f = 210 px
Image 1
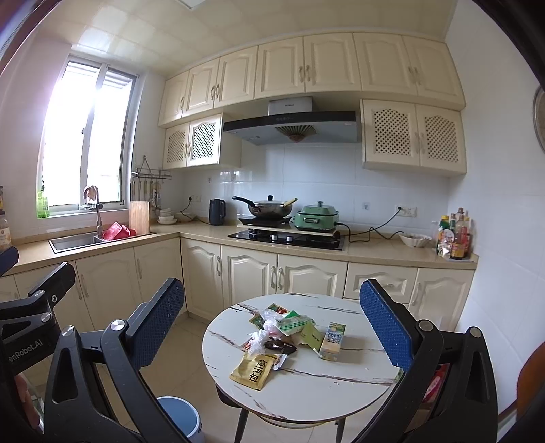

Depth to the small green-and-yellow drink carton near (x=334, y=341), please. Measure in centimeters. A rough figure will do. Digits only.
46
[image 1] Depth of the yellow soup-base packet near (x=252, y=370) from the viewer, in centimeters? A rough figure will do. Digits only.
39
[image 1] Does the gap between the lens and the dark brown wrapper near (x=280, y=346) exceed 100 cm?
No.
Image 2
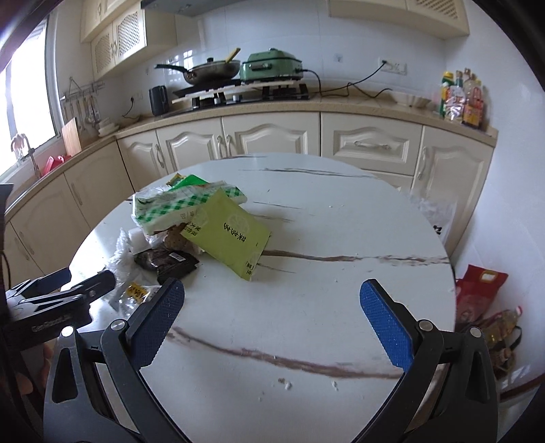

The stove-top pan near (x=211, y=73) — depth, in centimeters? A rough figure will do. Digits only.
85
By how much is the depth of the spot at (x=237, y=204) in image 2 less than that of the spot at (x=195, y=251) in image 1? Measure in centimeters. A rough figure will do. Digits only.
124
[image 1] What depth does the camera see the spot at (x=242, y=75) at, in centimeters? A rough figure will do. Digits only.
140
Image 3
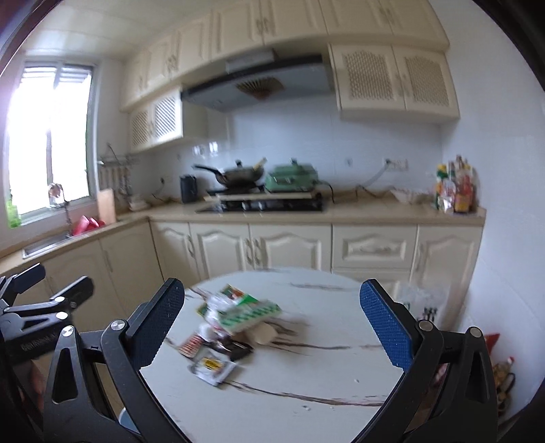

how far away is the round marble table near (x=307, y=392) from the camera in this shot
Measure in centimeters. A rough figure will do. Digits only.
24
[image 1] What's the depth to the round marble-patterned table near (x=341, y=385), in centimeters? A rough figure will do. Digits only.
34
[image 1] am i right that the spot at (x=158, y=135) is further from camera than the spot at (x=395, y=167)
Yes.
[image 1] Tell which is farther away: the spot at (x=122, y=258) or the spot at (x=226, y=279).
spot at (x=226, y=279)
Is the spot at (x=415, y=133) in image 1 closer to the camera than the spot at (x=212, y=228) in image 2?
No.
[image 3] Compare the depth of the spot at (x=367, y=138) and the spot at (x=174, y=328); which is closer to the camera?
spot at (x=174, y=328)
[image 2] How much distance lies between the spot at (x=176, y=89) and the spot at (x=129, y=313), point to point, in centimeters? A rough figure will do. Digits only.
168
